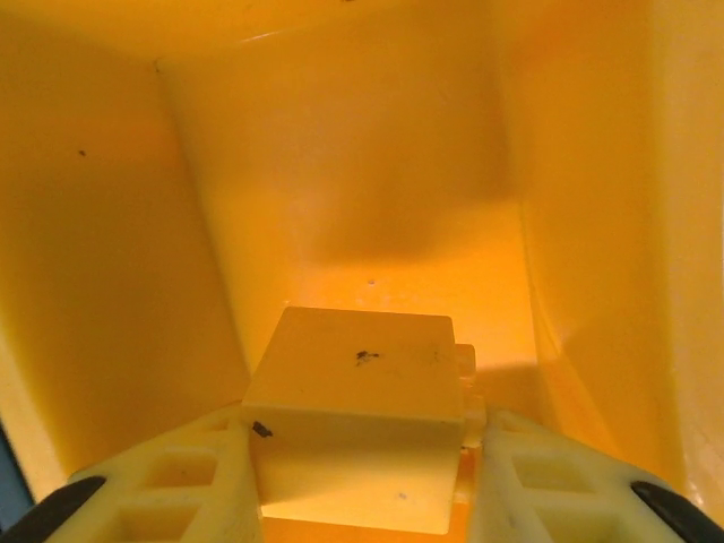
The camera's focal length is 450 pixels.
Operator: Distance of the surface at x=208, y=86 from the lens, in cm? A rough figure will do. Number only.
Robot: 13
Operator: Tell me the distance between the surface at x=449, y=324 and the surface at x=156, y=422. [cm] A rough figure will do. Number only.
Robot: 7
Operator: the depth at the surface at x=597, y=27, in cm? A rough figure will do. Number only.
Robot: 7
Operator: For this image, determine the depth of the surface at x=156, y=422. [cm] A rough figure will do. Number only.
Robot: 11
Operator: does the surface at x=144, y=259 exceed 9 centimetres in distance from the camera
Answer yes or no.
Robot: yes
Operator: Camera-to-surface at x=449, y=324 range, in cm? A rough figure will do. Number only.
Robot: 10
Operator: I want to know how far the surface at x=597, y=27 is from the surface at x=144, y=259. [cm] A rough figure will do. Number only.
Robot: 11
